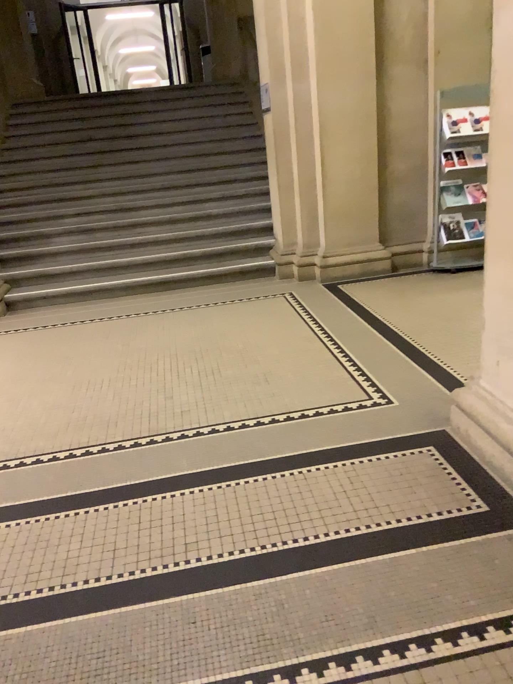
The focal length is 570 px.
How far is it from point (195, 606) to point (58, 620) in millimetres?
443

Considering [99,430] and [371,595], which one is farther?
[99,430]

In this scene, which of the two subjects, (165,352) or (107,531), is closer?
(107,531)

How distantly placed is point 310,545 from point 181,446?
97 centimetres

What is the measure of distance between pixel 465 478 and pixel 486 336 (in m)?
0.59

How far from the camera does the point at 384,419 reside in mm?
2838

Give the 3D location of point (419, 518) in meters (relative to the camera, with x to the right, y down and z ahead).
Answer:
(0.61, 0.68, 2.11)

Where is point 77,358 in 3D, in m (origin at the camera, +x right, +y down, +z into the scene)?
(-1.29, 0.17, 4.12)

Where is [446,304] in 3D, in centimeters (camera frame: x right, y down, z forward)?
(151, -24, 450)

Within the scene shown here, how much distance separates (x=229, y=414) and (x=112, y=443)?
0.63m

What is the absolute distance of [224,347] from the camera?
13.3 feet

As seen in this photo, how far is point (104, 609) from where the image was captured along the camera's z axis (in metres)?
1.85

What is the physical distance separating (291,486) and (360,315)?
7.48 feet

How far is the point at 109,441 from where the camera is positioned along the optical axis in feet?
9.58

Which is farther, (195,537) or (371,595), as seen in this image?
(195,537)

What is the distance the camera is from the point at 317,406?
305 centimetres

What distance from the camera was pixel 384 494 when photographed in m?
2.27

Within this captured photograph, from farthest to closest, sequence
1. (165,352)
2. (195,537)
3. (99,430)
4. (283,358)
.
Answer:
(165,352)
(283,358)
(99,430)
(195,537)

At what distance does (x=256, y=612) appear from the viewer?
1780 millimetres

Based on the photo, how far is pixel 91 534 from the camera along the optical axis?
2215mm

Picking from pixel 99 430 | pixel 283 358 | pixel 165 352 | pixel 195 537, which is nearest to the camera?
pixel 195 537

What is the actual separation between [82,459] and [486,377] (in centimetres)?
191

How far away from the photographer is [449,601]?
1.74 meters
